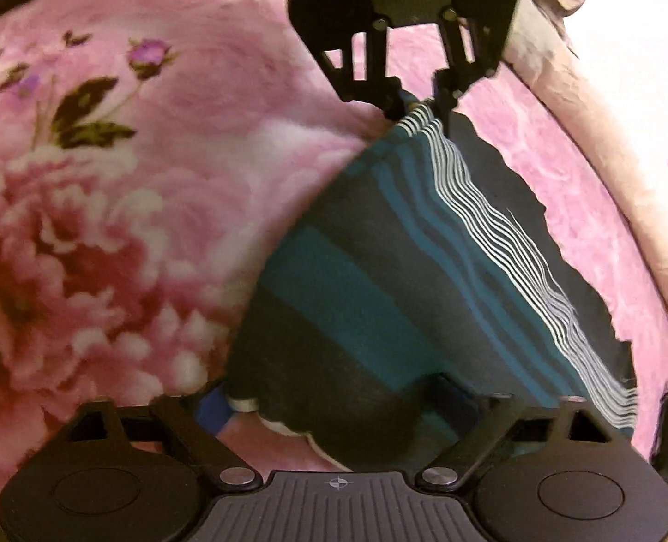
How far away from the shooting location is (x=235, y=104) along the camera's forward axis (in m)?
0.21

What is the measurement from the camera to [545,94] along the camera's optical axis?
451mm

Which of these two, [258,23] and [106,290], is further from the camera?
[258,23]

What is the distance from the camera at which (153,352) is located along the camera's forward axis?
0.15 meters

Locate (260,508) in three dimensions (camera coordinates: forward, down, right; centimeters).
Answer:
(4.9, 4.1, -1.3)

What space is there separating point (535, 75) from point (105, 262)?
24.90 inches

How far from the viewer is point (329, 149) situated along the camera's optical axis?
23.0cm

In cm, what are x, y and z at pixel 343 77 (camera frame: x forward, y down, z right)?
(19.0, -12.0, 0.7)

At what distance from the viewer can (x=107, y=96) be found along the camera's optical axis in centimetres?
16.7

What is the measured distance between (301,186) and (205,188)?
0.196ft

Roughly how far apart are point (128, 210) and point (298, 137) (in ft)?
0.40

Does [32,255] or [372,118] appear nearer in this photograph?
[32,255]

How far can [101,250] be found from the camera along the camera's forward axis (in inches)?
5.78

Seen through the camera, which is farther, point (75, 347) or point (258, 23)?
point (258, 23)

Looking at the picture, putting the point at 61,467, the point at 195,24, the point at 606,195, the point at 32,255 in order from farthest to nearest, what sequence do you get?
the point at 606,195, the point at 195,24, the point at 32,255, the point at 61,467

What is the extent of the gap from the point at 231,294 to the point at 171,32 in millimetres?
218

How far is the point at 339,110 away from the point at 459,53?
11.3 centimetres

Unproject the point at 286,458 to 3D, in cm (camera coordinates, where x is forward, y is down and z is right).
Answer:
(15.2, 9.3, -2.3)

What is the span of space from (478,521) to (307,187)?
0.20m

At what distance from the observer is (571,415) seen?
7.3cm

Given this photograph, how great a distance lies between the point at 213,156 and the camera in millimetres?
190

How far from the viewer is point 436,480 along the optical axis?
0.06 m

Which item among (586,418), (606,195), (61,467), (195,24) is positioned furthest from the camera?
(606,195)
